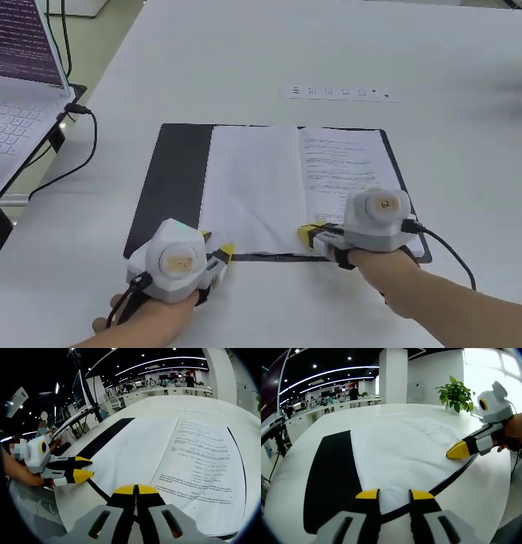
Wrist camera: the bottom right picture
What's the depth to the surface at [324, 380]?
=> It's roughly 405.2 cm from the lens.
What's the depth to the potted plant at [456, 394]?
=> It's roughly 61.3 cm from the lens.
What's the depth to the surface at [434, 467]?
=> It's roughly 15.3 cm from the lens.
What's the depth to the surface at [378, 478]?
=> It's roughly 14.2 cm from the lens.
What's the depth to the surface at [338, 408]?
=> It's roughly 187.6 cm from the lens.
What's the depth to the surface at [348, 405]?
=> It's roughly 195.7 cm from the lens.
